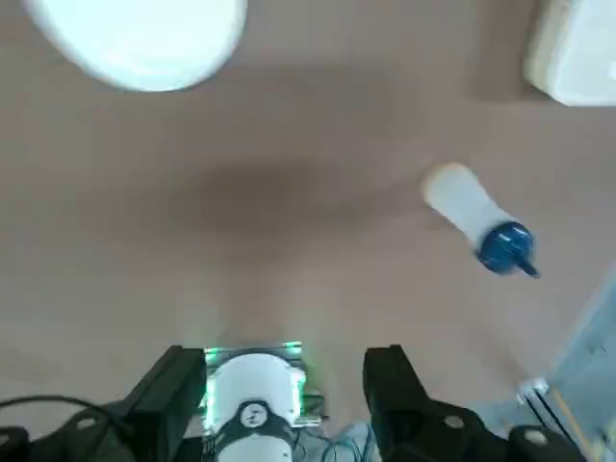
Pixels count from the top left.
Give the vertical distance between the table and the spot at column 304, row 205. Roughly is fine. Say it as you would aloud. zero inches
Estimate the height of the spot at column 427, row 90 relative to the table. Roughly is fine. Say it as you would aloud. zero inches
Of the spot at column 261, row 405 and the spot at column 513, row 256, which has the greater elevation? the spot at column 513, row 256
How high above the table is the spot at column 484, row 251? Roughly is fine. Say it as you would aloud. six inches
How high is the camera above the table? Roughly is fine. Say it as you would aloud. eighteen inches
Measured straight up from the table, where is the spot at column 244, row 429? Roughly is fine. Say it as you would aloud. five inches
